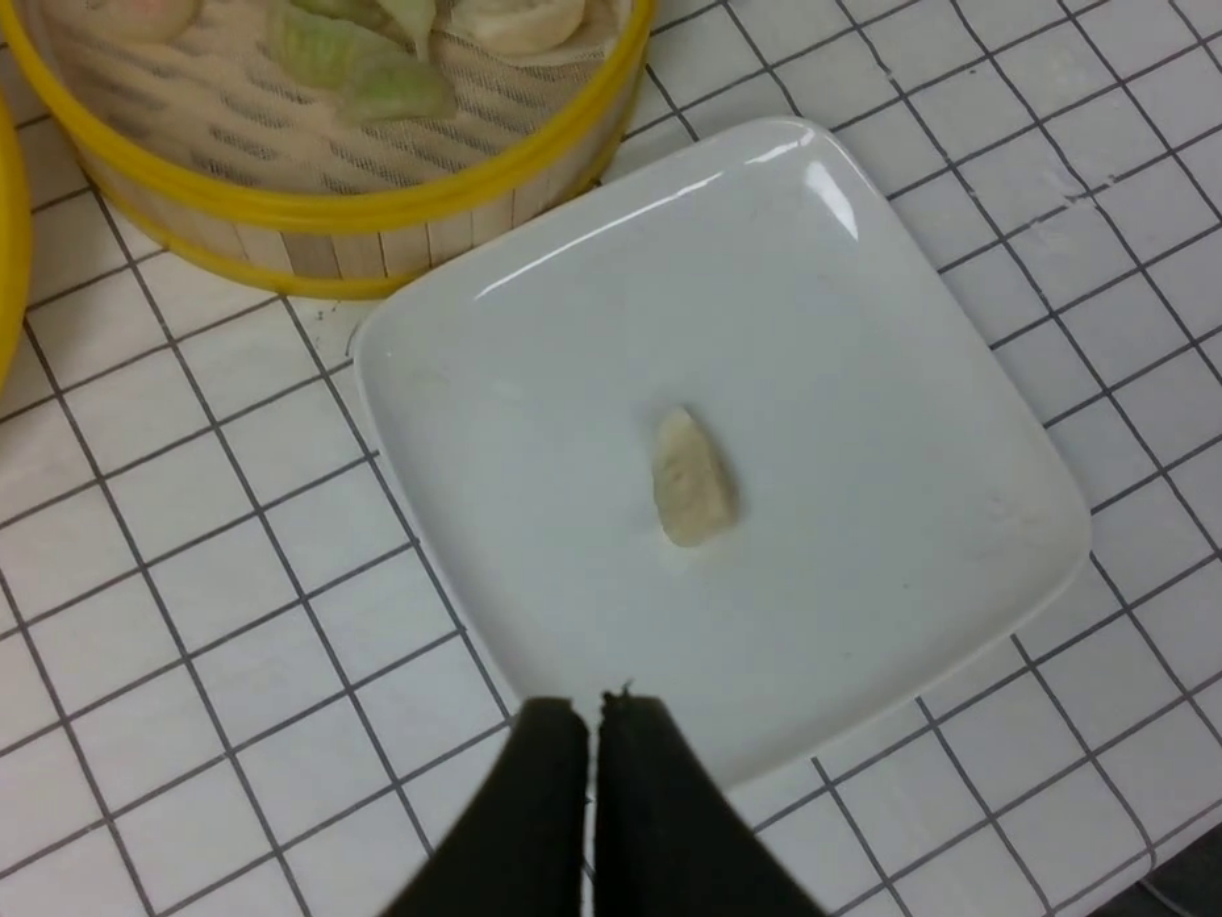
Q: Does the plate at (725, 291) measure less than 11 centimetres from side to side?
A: Nope
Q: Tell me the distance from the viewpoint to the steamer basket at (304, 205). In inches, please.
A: 17 inches
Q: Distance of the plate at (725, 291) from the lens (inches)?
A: 20 inches
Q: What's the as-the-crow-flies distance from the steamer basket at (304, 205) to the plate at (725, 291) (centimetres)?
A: 18 centimetres
